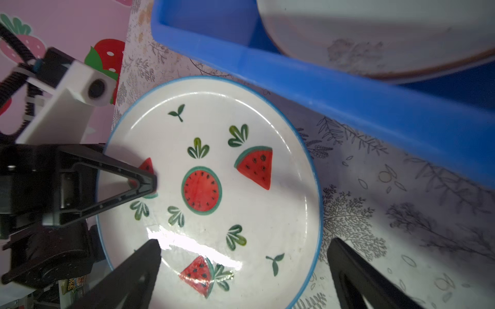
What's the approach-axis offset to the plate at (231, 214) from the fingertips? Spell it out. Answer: Five centimetres
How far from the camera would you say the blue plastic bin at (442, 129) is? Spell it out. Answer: Four centimetres
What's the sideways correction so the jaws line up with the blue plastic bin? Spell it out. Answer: Five centimetres right
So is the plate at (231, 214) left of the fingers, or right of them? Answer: Left
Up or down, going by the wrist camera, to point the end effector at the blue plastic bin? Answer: Up
